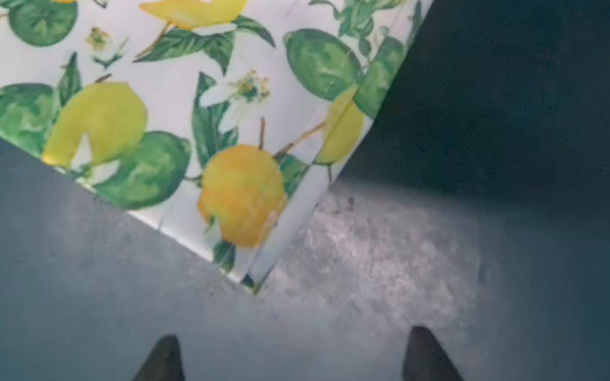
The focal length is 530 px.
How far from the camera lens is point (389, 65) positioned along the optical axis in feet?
0.45

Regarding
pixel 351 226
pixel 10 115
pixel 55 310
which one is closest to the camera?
pixel 10 115

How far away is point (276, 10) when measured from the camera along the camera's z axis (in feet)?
0.45

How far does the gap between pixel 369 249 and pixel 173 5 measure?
9.1cm

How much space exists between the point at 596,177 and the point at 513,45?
42mm

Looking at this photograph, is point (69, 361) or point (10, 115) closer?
point (10, 115)

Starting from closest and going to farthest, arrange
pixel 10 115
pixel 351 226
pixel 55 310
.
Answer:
pixel 10 115 → pixel 351 226 → pixel 55 310

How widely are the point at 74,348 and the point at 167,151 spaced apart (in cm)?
9.9

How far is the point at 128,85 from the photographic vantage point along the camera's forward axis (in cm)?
13.6

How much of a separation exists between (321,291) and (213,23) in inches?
3.42

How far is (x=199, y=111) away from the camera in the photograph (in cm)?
13.5

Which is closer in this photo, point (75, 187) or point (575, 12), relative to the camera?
point (575, 12)

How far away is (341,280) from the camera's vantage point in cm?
17.6

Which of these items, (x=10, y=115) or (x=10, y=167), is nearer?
(x=10, y=115)

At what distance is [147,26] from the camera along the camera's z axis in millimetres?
138

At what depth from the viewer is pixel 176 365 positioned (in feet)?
0.33

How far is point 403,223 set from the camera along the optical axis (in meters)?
0.17

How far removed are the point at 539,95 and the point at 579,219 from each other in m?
0.04

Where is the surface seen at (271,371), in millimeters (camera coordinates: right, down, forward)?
(-12, 53, 187)

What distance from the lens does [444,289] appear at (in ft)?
0.56

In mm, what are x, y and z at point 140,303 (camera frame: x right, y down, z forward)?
(-57, 34, 188)

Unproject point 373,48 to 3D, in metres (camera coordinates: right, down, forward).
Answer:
(0.018, -0.036, 0.137)

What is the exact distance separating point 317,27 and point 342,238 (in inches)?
2.54
